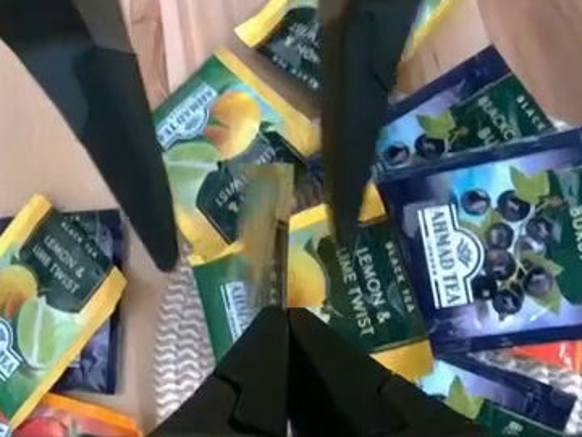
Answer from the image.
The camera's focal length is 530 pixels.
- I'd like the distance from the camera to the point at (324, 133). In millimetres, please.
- Maybe 122 millimetres.
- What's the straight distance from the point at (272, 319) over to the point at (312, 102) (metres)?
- Roughly 0.14 metres.
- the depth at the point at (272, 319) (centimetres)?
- Depth: 10 centimetres.
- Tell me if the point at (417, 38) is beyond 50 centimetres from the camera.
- No.
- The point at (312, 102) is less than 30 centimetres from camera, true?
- Yes.
